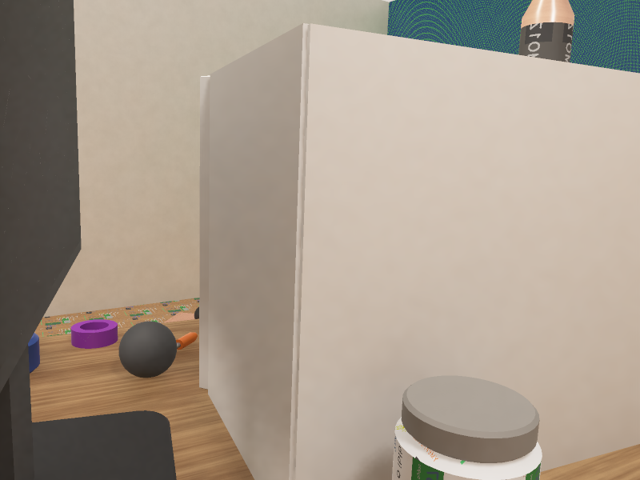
front-most of the plug at (186, 340), the jar at (466, 432):
the jar
front-most of the ball at (147, 349), the surface at (373, 462):
the surface at (373, 462)
front-most of the surface at (432, 129), the surface at (603, 396):
the surface at (432, 129)
front-most of the surface at (634, 476), the surface at (279, 201):
the surface at (279, 201)
the surface at (506, 299) camera distance:
36cm
depth at the surface at (18, 397):
31cm
d(the ball at (147, 349), the jar at (466, 432)):
37cm
